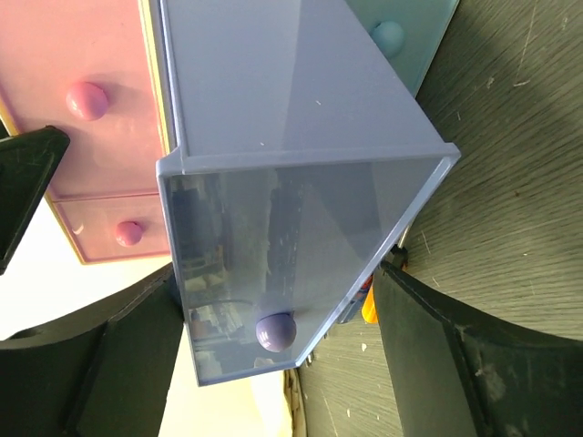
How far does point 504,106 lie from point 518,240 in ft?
0.21

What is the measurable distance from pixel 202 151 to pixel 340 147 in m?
0.03

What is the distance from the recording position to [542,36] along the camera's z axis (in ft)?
0.49

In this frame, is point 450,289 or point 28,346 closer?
point 28,346

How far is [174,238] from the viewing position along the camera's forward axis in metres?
0.09

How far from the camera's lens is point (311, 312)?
152 millimetres

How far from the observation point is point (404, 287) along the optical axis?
106 millimetres

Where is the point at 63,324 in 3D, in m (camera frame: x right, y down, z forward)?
(-0.050, 0.023, 0.079)

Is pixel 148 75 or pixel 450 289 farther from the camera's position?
pixel 450 289

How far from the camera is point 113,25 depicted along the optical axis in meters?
0.18

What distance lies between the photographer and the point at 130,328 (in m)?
0.09

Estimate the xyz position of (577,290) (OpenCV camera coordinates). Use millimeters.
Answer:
(118, 28, 144)

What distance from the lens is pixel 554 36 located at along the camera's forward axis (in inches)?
5.70

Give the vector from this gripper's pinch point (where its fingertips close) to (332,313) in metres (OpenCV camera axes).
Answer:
(0.023, 0.022, 0.009)

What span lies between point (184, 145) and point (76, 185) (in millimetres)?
192

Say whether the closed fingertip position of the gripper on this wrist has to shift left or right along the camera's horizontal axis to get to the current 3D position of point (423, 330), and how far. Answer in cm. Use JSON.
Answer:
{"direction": "right", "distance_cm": 3.7}

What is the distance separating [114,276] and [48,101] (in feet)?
2.62

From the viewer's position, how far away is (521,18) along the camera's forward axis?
0.516ft

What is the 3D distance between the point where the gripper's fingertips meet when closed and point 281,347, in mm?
33

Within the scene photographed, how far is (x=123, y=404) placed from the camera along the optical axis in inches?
3.33

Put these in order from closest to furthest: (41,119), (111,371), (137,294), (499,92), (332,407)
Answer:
(111,371) → (137,294) → (499,92) → (41,119) → (332,407)

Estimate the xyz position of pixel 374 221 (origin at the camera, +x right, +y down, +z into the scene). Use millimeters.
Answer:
(25, 0, 102)

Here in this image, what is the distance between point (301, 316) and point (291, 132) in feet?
0.30

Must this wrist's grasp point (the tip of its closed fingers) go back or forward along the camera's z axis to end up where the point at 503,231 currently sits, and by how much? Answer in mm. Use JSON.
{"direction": "forward", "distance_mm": 28}

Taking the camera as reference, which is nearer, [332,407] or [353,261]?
[353,261]

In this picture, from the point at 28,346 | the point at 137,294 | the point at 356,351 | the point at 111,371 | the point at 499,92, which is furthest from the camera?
the point at 356,351

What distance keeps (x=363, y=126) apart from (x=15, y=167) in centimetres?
19.7
